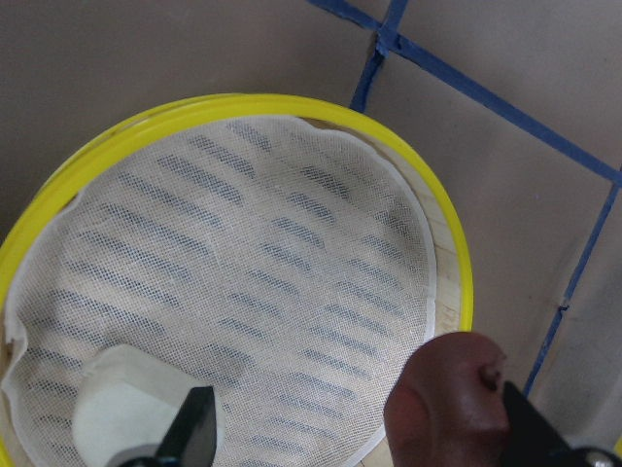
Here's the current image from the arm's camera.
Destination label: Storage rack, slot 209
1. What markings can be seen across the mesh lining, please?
Rows of short grey stripes
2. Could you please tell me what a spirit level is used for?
A spirit level is used to check whether a surface is perfectly horizontal or vertical.
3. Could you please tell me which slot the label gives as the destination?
The label gives slot 209 as the destination.
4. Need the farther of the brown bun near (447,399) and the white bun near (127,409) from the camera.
the white bun
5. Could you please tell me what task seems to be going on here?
The gripper seems to be moving bun-like items into or out of a round basket.
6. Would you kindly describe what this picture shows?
A gripper is above a round, yellow-rimmed basket lined with pale mesh, with a white bun-like item and a reddish-brown one near the bottom, on a grey tiled surface with blue lines.
